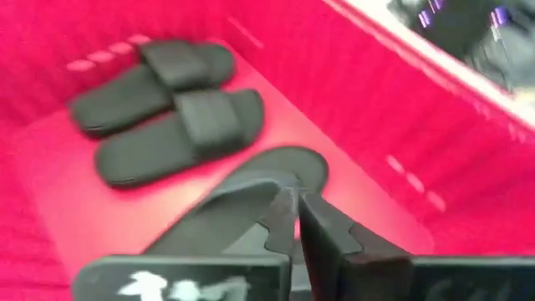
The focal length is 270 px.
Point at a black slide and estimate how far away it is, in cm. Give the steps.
Location: (180, 66)
Edge pixels: (73, 117), (221, 46)
Size in the image = √((221 − 73)² + (117 − 46)²) = 164 px
Real size ≈ 25.6 cm
Depth = focal length × real size ÷ size in the image = 270 × 25.6 ÷ 164 = 42.1 cm
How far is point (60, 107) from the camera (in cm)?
42.0
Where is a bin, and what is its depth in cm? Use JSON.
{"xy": [424, 145], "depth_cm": 30.1}
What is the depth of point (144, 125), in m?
0.41
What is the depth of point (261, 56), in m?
0.46
